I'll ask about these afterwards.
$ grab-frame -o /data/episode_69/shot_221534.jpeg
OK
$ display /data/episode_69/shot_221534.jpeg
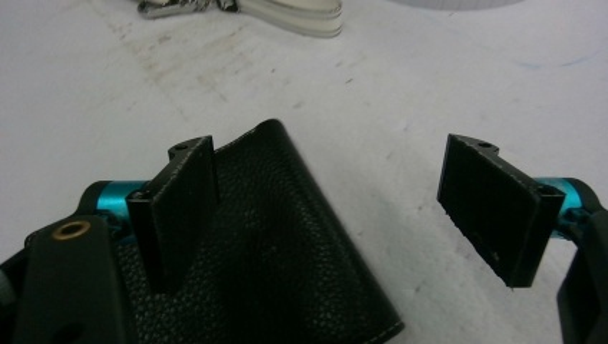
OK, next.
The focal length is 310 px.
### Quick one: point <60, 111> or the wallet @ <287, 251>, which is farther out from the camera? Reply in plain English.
Given the wallet @ <287, 251> and point <60, 111>, the farther one from the lens is point <60, 111>.

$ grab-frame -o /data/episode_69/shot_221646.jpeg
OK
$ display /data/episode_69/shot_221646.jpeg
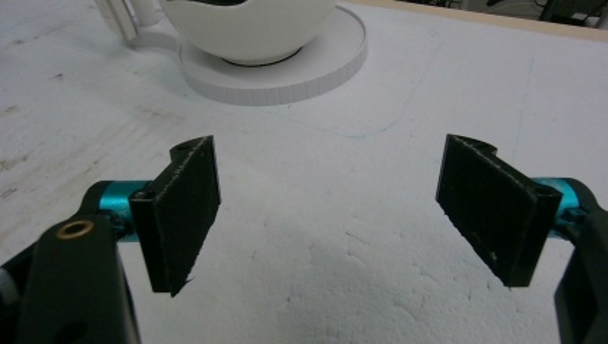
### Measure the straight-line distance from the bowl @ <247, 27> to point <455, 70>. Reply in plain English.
Going straight from the bowl @ <247, 27> to point <455, 70> covers 0.162 meters.

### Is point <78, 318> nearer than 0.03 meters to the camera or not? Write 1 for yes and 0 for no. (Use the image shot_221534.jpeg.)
0

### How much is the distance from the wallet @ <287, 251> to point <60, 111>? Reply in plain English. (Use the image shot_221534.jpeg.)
The vector from the wallet @ <287, 251> to point <60, 111> has a length of 0.160 meters.

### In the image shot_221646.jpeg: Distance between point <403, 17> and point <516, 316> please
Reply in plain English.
distance from point <403, 17> to point <516, 316> is roughly 0.283 meters

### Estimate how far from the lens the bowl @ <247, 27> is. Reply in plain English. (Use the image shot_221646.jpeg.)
The bowl @ <247, 27> has a depth from the camera of 0.196 meters.

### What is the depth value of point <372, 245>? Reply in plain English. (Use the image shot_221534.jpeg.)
By my estimate, point <372, 245> is 0.122 meters from the camera.

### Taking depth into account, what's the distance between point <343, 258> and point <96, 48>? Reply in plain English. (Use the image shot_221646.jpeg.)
The segment joining point <343, 258> and point <96, 48> has a length of 0.334 meters.

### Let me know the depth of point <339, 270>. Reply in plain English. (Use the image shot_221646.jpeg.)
Along the camera's viewing axis, point <339, 270> is 0.143 meters out.

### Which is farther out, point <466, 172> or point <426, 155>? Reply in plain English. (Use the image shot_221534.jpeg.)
As for point <466, 172> and point <426, 155>, the farther away is point <426, 155>.

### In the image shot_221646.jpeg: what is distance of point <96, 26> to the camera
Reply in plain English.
From the lens, point <96, 26> is about 0.356 meters away.

